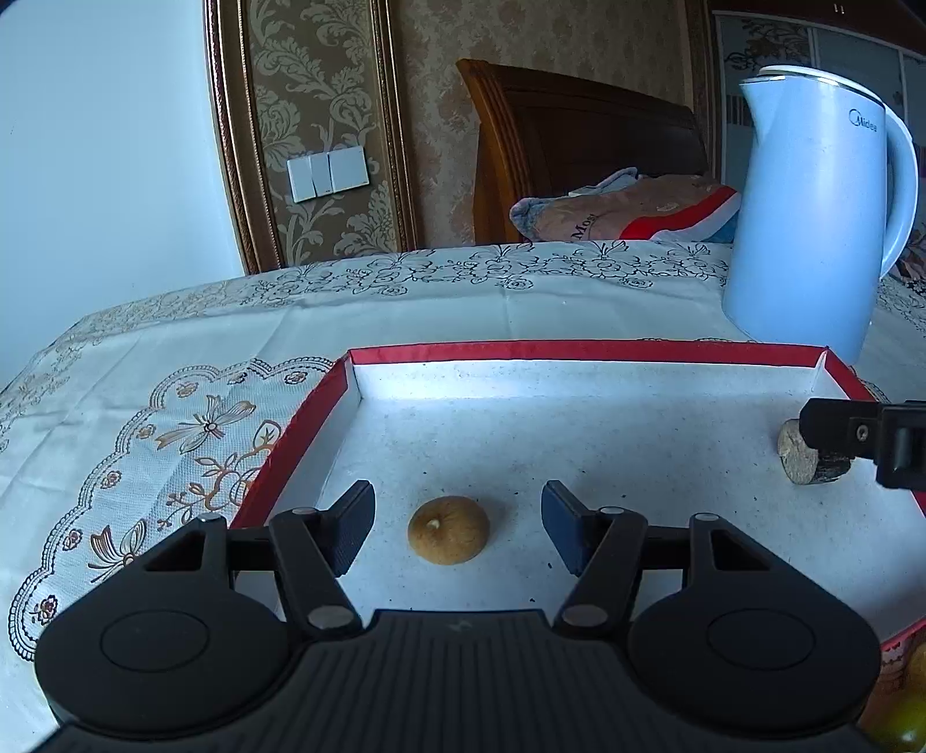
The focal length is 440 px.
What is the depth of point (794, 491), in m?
0.166
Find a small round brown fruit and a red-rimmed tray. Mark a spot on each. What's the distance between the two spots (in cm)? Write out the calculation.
Small round brown fruit: at (448, 528), depth ≈ 15.7 cm
Red-rimmed tray: at (579, 350), depth ≈ 23.8 cm
Difference in the image plane ≈ 10.2 cm
Depth difference = 23.8 − 15.7 = 8.1 cm
Total distance = √(difference in the image plane² + depth difference²) = √(10.2² + 8.1²) = 13.0 cm
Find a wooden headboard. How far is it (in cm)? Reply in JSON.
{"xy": [579, 133], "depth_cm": 117.5}
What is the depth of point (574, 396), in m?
0.247
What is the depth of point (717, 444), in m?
0.201
